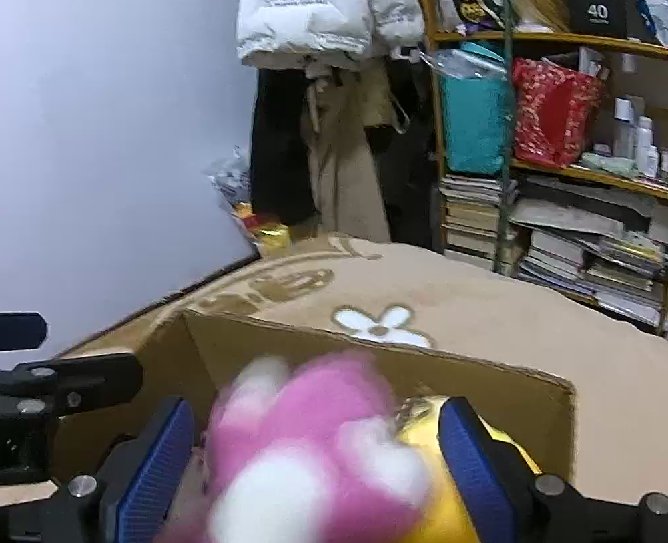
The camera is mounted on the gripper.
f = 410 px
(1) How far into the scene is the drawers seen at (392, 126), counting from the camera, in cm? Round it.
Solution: This photo doesn't show any drawers.
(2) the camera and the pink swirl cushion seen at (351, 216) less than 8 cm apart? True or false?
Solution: I can't spot any pink swirl cushion.
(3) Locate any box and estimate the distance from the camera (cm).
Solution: (492, 379), 19 cm
